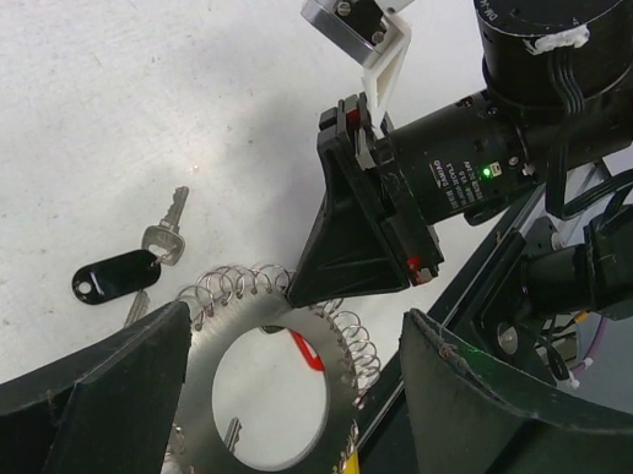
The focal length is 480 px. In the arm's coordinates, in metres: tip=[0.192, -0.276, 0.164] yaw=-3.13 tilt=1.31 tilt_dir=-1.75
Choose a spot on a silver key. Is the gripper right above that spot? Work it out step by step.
Silver key: pixel (162, 235)
Spot straight below the gripper: (149, 368)
Error right in the picture ≈ -0.003 m
Error up in the picture ≈ 0.077 m
Picture right, in the arm's axes = (cos(yaw), sin(yaw)) = (cos(-3.13), sin(-3.13)) = (-1.000, -0.012)
Picture up, in the arm's axes = (-sin(yaw), cos(yaw)) = (0.012, -1.000)
Move = error right × picture right + error up × picture up = -0.003 × (-1.000, -0.012) + 0.077 × (0.012, -1.000) = (0.004, -0.077) m
Target = tip + move = (0.192, -0.276) + (0.004, -0.077) = (0.196, -0.353) m
Length of the move = √(0.004² + (-0.077)²) = 0.077 m
Lined up (within 0.02 m)? 0.077 ≥ 0.02, so no
